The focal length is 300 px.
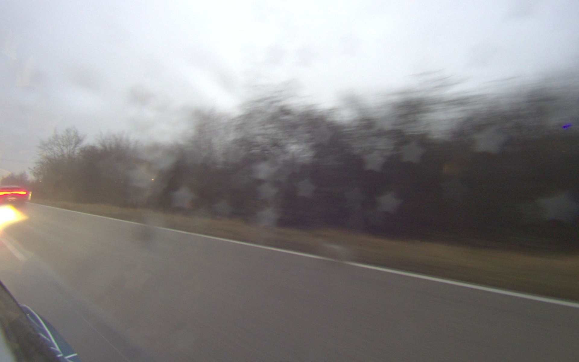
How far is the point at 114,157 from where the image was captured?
29.6 metres

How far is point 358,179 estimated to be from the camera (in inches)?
451

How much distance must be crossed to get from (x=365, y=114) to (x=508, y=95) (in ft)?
13.6

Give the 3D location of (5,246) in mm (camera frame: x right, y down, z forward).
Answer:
(-7153, 1652, 7701)

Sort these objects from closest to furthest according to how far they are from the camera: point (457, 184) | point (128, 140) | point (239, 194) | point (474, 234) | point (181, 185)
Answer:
point (474, 234) < point (457, 184) < point (239, 194) < point (181, 185) < point (128, 140)

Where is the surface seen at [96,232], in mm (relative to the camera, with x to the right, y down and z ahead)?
(-6201, 1682, 9898)

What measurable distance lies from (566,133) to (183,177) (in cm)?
2010

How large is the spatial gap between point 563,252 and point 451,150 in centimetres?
331

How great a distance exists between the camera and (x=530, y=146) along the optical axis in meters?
7.55

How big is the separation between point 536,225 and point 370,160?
15.0ft

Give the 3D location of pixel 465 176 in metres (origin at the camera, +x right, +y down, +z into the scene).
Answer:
(5.39, -0.09, 8.97)

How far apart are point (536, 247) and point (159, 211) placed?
19281 mm

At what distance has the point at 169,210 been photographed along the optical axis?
18.7 metres

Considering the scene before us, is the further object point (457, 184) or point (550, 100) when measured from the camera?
point (457, 184)

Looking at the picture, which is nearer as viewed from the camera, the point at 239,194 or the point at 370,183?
the point at 370,183

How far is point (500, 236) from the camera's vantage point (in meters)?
7.96

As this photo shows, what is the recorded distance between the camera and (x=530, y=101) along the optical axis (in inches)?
300

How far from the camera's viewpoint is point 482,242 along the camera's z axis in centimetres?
756

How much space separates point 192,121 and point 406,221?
13913 millimetres

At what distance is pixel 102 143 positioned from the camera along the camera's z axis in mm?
28061

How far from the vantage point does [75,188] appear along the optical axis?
35.8 meters

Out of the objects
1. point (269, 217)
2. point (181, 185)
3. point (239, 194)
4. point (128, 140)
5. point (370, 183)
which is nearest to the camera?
point (370, 183)

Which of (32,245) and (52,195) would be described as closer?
(32,245)
